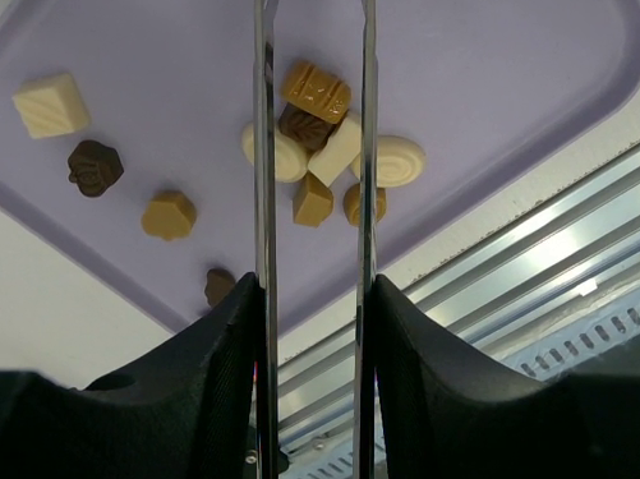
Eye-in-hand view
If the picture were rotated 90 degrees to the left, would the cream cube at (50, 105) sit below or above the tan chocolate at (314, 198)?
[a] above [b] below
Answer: [b]
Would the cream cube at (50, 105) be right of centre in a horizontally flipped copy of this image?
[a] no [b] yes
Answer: [b]
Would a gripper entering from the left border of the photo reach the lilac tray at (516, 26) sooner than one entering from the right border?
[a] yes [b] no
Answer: [b]
